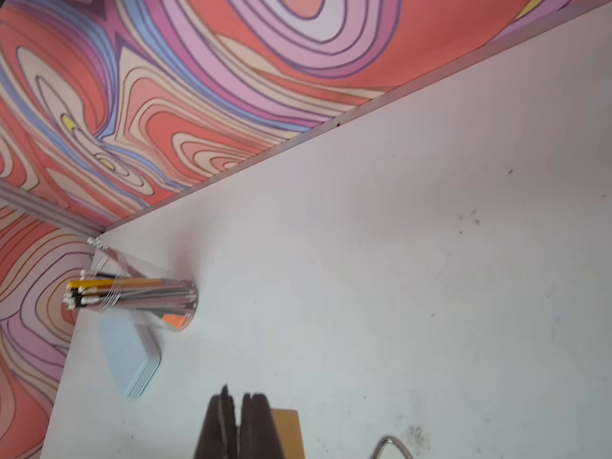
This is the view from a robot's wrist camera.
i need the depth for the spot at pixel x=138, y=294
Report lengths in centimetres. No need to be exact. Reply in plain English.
Depth: 44 cm.
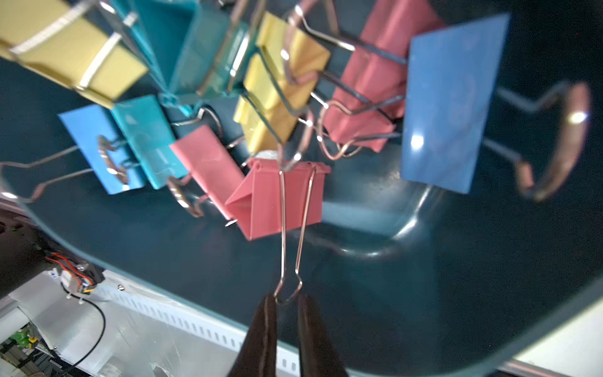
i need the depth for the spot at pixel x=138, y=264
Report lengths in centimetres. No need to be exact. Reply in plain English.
Depth: 12 cm.
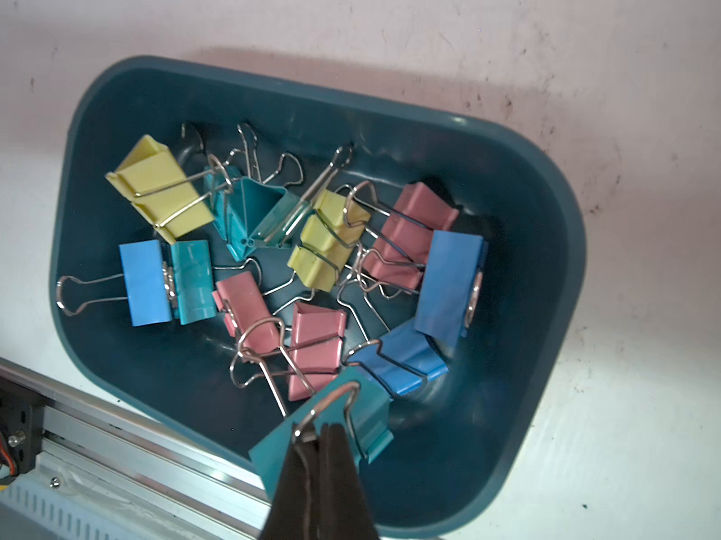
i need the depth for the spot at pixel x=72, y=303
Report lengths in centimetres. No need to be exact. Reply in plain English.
Depth: 16 cm.
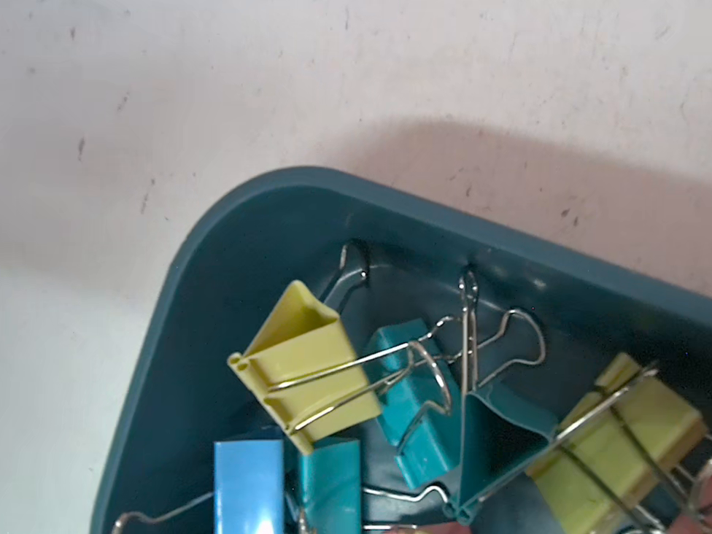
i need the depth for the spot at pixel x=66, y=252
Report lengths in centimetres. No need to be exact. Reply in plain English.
Depth: 29 cm.
